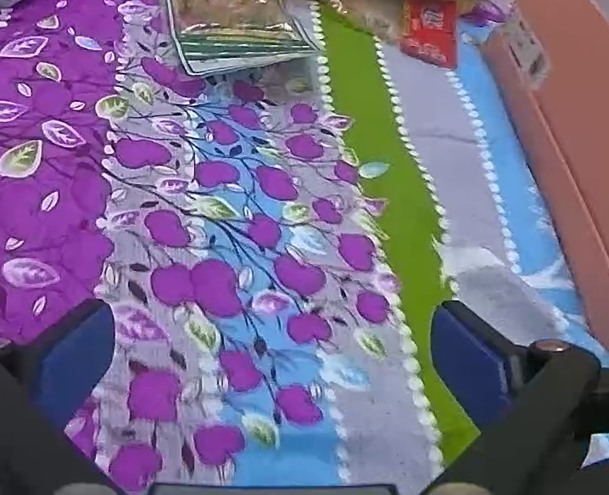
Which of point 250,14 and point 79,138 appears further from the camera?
point 250,14

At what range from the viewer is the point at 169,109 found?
1.122ft

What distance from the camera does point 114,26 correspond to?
14.38 inches

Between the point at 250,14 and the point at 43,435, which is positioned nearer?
the point at 43,435

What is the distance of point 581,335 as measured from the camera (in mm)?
335

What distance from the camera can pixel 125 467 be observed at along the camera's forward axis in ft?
0.70

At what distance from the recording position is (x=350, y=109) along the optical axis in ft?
1.34

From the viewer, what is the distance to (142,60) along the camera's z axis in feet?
1.16

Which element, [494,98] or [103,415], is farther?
[494,98]

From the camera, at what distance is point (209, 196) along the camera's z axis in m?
0.31

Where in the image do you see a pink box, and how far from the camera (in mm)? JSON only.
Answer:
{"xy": [598, 140], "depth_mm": 372}

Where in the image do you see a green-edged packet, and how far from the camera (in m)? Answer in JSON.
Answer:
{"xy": [234, 4], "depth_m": 0.419}

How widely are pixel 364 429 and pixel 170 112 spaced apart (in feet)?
0.65

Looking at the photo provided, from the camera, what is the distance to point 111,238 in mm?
272

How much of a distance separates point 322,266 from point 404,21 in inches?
11.16

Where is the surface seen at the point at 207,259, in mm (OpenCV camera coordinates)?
(-43, 6, 283)

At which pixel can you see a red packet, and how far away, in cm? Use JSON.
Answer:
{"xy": [433, 30], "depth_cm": 50.5}

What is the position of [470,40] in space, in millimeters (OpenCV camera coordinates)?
(147, -178, 523)

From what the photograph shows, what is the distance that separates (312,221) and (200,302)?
8.4cm

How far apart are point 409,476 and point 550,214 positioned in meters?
0.23
